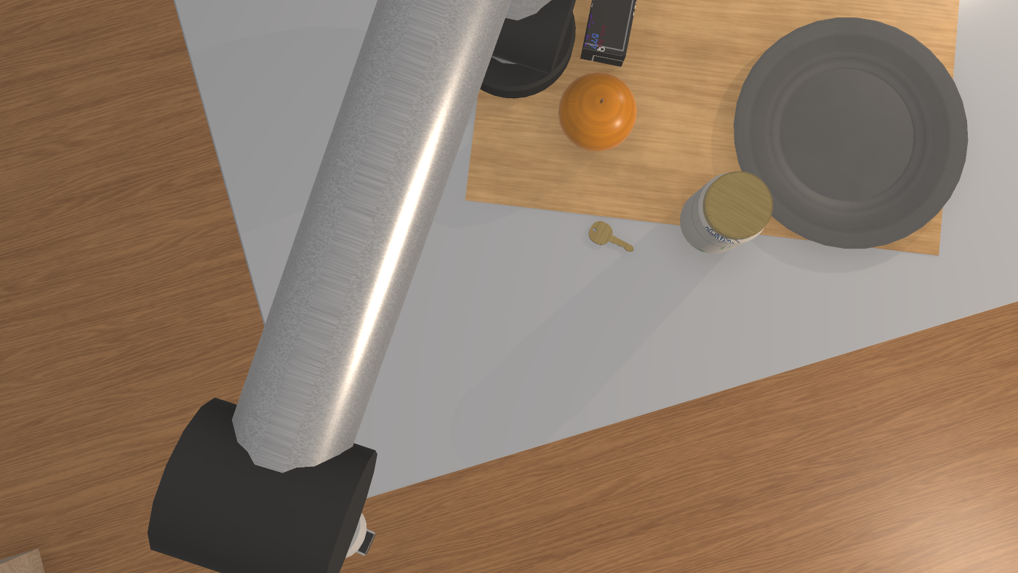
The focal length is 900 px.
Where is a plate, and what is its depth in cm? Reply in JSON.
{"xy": [851, 131], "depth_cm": 98.5}
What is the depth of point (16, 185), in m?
1.748
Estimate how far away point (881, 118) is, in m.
0.987
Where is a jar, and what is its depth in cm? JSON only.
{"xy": [726, 212], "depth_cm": 86.4}
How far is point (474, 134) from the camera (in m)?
0.984
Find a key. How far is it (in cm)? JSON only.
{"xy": [606, 235], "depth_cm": 97.5}
